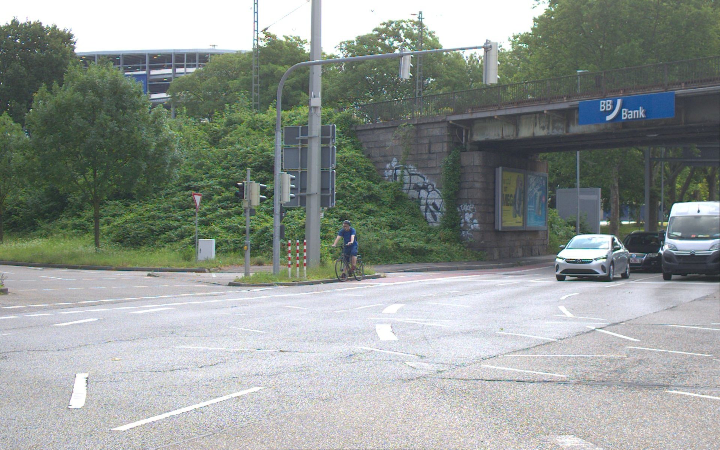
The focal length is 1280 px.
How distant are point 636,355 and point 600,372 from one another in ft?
9.75

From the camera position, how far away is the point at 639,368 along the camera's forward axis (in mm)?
16542

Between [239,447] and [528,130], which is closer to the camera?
[239,447]

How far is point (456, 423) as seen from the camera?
11.2 metres

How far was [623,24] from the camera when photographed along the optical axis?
262 ft

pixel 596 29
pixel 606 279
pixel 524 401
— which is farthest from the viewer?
pixel 596 29

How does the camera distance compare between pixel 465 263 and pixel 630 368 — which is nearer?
pixel 630 368

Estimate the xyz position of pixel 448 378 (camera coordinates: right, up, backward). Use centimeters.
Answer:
(109, -189, -1546)

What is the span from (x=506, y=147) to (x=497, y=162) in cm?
564

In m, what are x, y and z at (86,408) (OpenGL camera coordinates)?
(-2.74, -1.89, -13.01)

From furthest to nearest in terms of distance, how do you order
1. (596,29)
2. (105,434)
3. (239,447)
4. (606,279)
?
1. (596,29)
2. (606,279)
3. (105,434)
4. (239,447)

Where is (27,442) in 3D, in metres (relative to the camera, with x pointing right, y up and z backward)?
(-2.72, -1.82, -10.59)

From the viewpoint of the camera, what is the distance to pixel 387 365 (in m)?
17.4

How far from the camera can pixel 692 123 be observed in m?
46.9

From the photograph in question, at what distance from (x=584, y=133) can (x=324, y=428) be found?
4042 cm

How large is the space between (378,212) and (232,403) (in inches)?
1828

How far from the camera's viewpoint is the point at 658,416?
1152 cm

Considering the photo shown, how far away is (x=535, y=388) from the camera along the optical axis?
1413 centimetres

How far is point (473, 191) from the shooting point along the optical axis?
188 feet

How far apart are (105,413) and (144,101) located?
151 feet

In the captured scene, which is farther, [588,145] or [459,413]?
[588,145]

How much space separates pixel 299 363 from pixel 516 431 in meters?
7.56

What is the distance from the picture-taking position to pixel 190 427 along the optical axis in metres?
11.3
